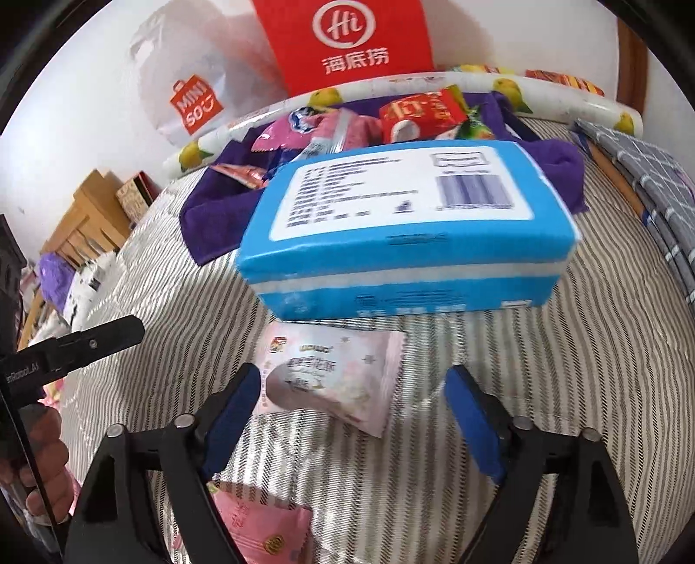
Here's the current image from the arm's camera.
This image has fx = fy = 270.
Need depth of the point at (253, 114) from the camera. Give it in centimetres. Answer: That's 30.7 cm.
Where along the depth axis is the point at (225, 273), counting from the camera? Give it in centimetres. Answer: The camera is 19.9 cm from the point at (225, 273).
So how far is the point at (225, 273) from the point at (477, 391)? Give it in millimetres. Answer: Estimated: 195 mm.
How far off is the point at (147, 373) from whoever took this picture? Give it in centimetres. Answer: Somewhere near 16.0 cm.
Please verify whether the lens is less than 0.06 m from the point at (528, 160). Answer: no
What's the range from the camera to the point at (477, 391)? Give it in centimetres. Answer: Roughly 8.7 cm.
